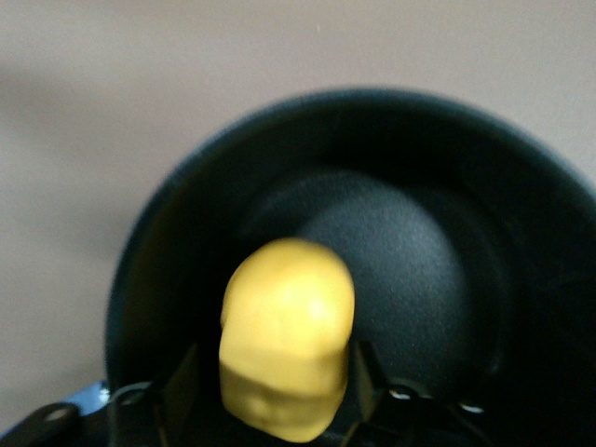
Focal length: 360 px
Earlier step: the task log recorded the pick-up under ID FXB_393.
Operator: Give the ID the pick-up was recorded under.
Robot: FXB_393
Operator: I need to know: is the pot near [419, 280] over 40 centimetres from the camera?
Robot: no
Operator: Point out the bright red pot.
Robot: The pot is black, not red.
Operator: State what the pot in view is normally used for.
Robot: It is normally used for cooking food.
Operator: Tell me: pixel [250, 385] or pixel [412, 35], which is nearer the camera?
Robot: pixel [250, 385]
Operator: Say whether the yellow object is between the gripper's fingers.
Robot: Yes, the yellow object is between the gripper's fingers.
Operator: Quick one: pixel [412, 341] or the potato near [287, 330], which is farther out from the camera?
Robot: pixel [412, 341]
